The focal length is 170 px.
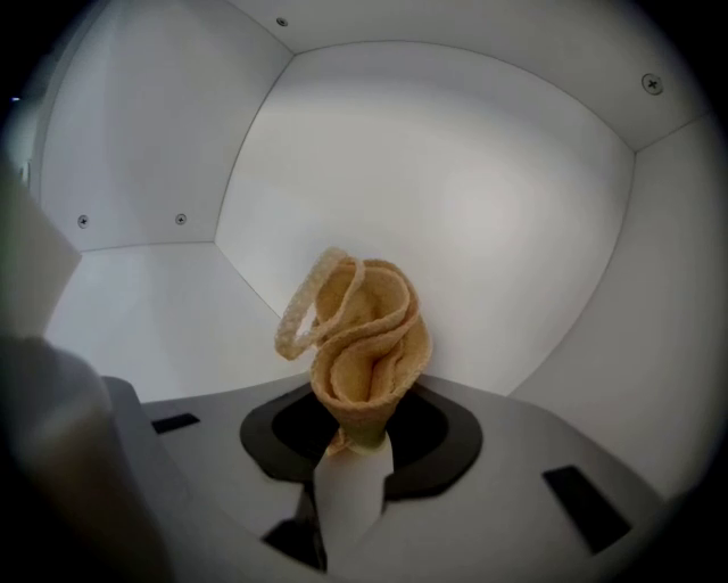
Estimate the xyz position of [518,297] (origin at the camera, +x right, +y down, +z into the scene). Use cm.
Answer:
(9.6, 0.7, 8.4)

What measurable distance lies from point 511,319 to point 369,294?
0.093 m

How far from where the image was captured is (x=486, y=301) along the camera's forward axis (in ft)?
0.306

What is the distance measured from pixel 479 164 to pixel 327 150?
0.116 metres

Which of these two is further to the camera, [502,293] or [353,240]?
[353,240]

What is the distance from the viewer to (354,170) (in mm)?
114

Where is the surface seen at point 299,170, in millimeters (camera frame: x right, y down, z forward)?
(-57, -106, 134)

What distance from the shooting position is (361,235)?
121mm

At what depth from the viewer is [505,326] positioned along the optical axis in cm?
9.0

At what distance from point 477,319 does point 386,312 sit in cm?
5.9

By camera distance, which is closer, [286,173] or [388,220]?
[388,220]

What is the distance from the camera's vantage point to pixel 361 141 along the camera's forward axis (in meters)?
0.108

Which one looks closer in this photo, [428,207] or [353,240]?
[428,207]

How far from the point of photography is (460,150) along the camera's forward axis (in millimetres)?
84

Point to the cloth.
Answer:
(358, 337)

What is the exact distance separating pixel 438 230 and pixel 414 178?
3.8 cm

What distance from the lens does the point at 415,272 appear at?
0.109 m

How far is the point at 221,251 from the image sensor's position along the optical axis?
20.7 cm
